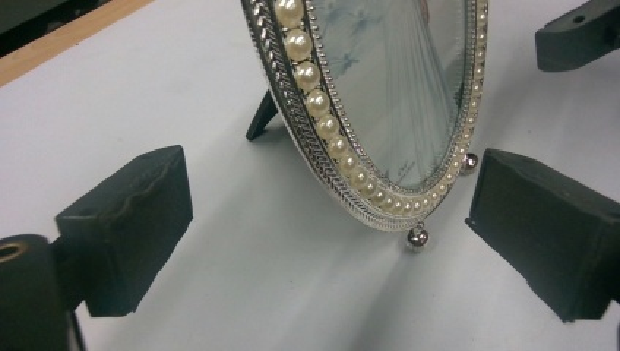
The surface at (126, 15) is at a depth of 339 millimetres.
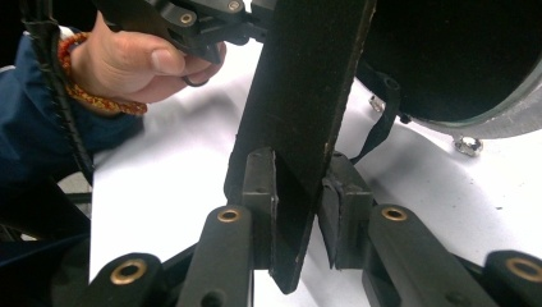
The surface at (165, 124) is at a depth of 276 millimetres.
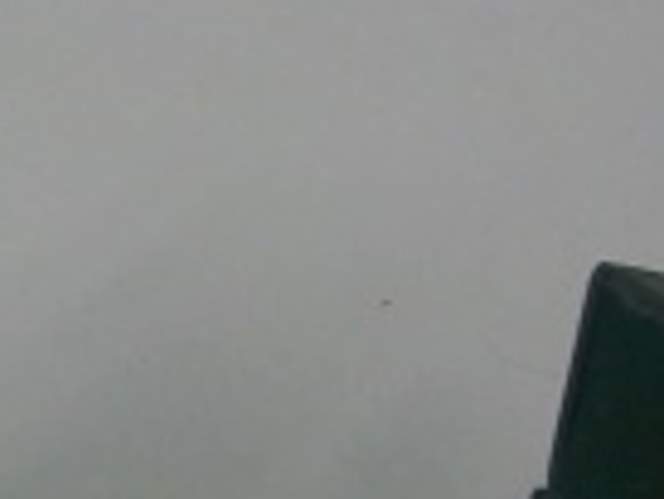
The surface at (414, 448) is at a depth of 143 millimetres.
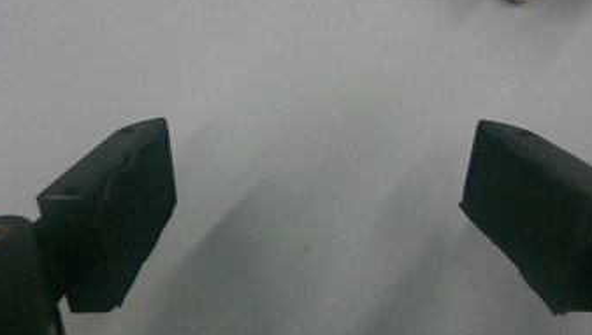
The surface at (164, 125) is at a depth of 95 millimetres.
